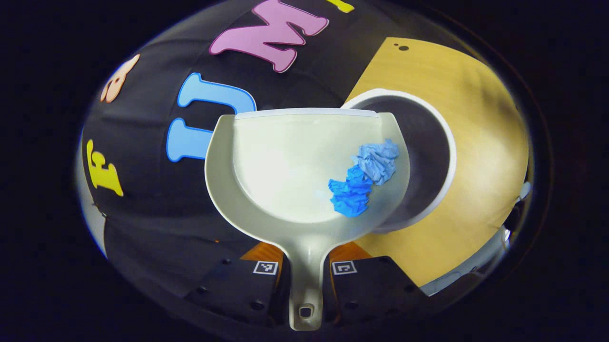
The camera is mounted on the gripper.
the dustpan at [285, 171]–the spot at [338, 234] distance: 8.4 cm
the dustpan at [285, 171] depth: 15.1 cm
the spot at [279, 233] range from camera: 12.0 cm
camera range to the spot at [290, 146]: 15.2 cm
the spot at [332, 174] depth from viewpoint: 15.0 cm
